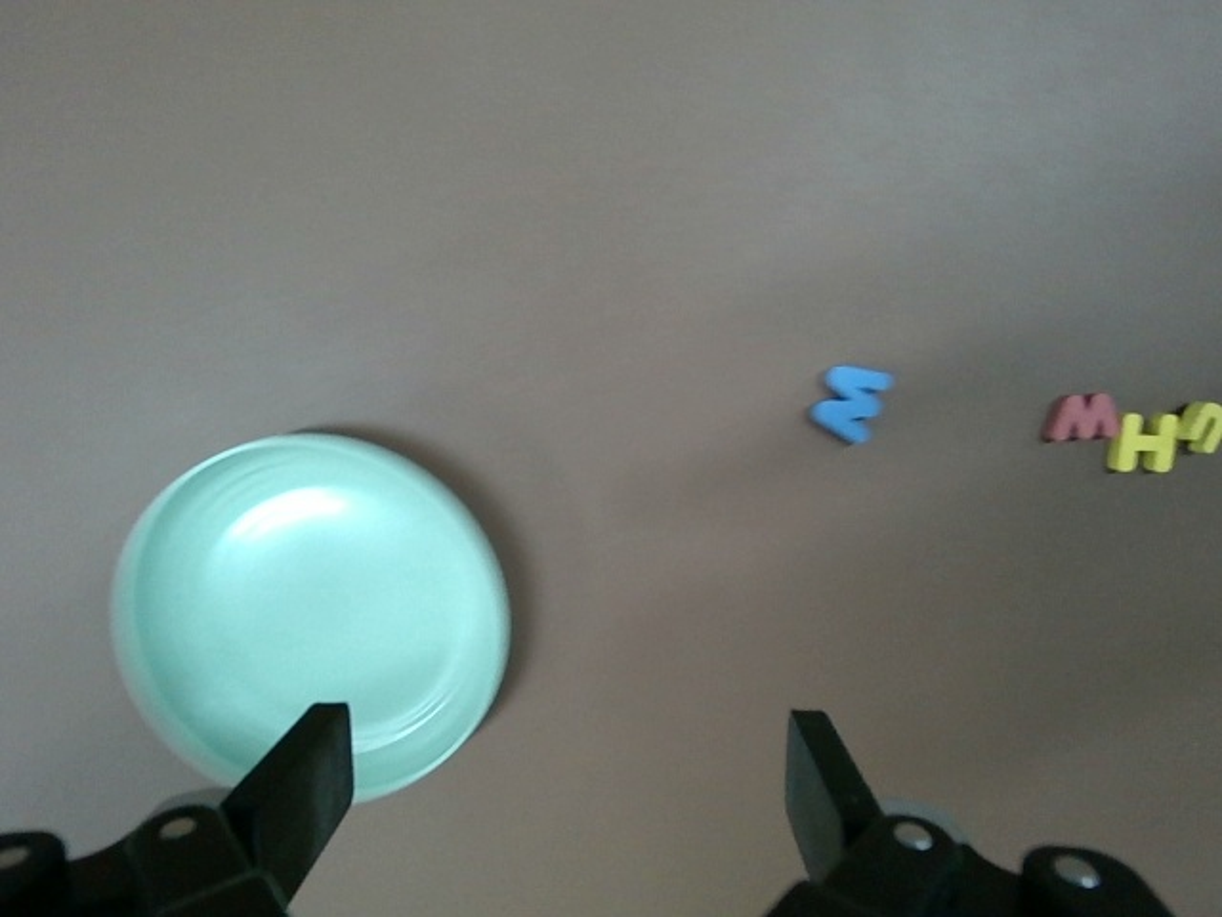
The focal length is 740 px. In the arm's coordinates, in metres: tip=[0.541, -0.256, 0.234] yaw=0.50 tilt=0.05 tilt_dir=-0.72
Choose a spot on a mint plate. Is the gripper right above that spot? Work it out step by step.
Mint plate: at (312, 608)
Going straight down, the gripper lands at: (589, 520)
Gap right in the image: about -0.152 m
Gap up in the image: about -0.045 m
Image right, in the arm's axes = (cos(yaw), sin(yaw)) = (cos(0.50), sin(0.50)) = (0.878, 0.479)
Image up, in the arm's axes = (-sin(yaw), cos(yaw)) = (-0.479, 0.878)
Move = gap right * image right + gap up * image up = -0.152 * (0.878, 0.479) + (-0.045) * (-0.479, 0.878) = (-0.112, -0.112) m
Goal = tip + move = (0.541, -0.256) + (-0.112, -0.112) = (0.429, -0.368) m
Length of the move = sqrt((-0.112)^2 + (-0.112)^2) = 0.158 m
Lined up (within 0.02 m)? 0.158 >= 0.02, so no
